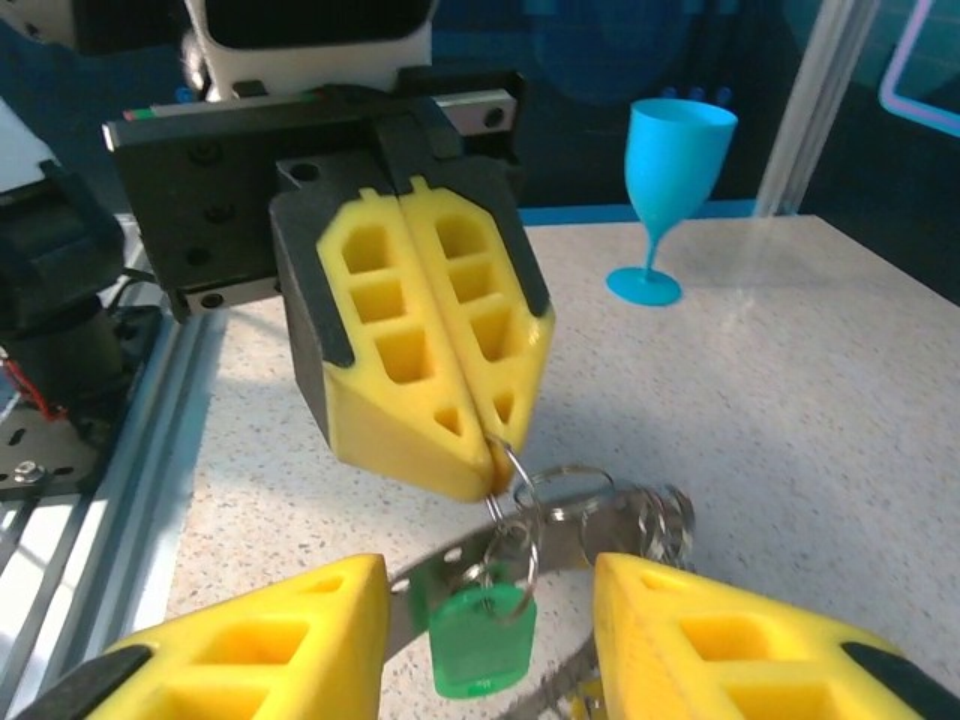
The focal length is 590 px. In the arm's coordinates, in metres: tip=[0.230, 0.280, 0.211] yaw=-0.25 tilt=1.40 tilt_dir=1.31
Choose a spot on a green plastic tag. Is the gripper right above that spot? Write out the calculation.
Green plastic tag: at (482, 653)
Going straight down, the gripper lands at: (474, 705)
Error right in the picture ≈ 0.000 m
Error up in the picture ≈ 0.006 m
Picture right, in the arm's axes = (cos(yaw), sin(yaw)) = (cos(-0.25), sin(-0.25)) = (0.969, -0.247)
Picture up, in the arm's axes = (-sin(yaw), cos(yaw)) = (0.247, 0.969)
Move = error right × picture right + error up × picture up = 0.000 × (0.969, -0.247) + 0.006 × (0.247, 0.969) = (0.001, 0.006) m
New position = tip + move = (0.230, 0.280) + (0.001, 0.006) = (0.231, 0.286) m
Distance to move = √(0.001² + 0.006²) = 0.006 m
Lined up (within 0.02 m)? 0.006 < 0.02, so yes
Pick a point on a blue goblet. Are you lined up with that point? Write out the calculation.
Blue goblet: at (678, 138)
Going straight down, the gripper lands at: (474, 705)
Error right in the picture ≈ 0.153 m
Error up in the picture ≈ 0.421 m
Picture right, in the arm's axes = (cos(yaw), sin(yaw)) = (cos(-0.25), sin(-0.25)) = (0.969, -0.247)
Picture up, in the arm's axes = (-sin(yaw), cos(yaw)) = (0.247, 0.969)
Move = error right × picture right + error up × picture up = 0.153 × (0.969, -0.247) + 0.421 × (0.247, 0.969) = (0.252, 0.370) m
New position = tip + move = (0.230, 0.280) + (0.252, 0.370) = (0.482, 0.650) m
Distance to move = √(0.252² + 0.370²) = 0.448 m
Lined up (within 0.02 m)? 0.448 ≥ 0.02, so no
